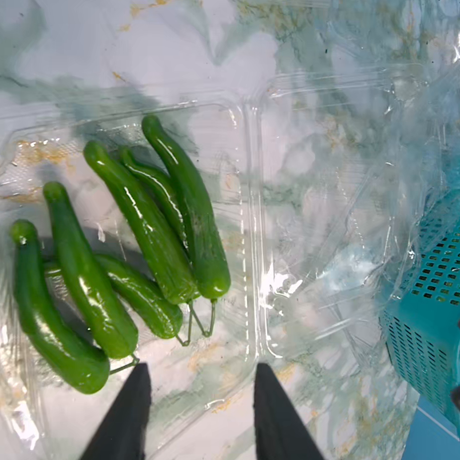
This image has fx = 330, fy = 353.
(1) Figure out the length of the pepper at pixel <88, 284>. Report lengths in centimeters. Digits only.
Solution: 9.7
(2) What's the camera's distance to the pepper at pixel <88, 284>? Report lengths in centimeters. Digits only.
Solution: 16.9
